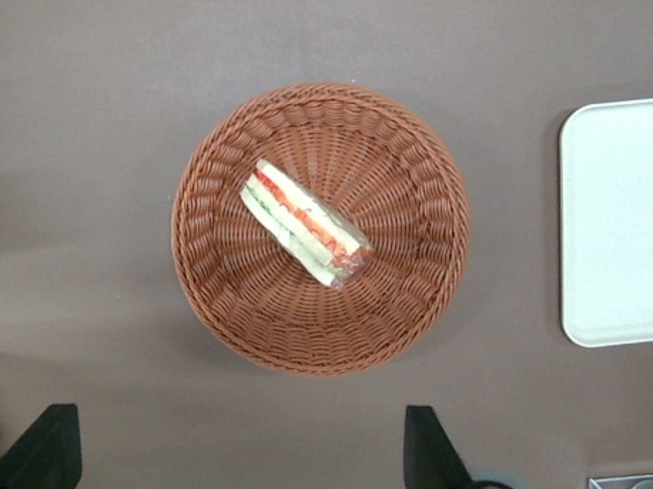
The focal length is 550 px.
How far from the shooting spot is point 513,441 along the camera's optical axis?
662 mm

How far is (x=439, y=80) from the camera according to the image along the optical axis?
22.80 inches

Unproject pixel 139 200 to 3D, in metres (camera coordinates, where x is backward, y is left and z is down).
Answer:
(-0.579, 0.201, -0.048)

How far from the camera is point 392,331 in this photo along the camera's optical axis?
58.4cm

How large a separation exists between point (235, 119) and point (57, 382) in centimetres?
36.6

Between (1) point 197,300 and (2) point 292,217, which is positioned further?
(1) point 197,300

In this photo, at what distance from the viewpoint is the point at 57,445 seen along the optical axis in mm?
130

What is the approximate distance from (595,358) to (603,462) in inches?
5.16

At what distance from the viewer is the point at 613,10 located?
579 mm

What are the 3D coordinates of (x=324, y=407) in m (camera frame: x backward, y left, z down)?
(-0.638, 0.004, 0.186)

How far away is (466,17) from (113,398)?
1.850 ft

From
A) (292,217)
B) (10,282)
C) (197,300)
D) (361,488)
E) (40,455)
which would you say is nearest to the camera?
(40,455)

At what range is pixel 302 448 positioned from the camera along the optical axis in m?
0.646

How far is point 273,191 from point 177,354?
227 mm

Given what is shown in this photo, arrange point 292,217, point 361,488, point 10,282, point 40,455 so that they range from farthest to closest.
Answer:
point 361,488
point 10,282
point 292,217
point 40,455

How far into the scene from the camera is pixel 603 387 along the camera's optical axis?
657 mm

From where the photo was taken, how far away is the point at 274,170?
0.535m

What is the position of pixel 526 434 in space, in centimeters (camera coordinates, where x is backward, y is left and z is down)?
(-66.1, -23.1, 22.0)

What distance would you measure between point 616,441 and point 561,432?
0.220 feet

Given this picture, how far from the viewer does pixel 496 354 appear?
64.0 cm

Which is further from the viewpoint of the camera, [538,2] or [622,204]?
[622,204]

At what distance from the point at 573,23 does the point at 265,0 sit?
1.035ft
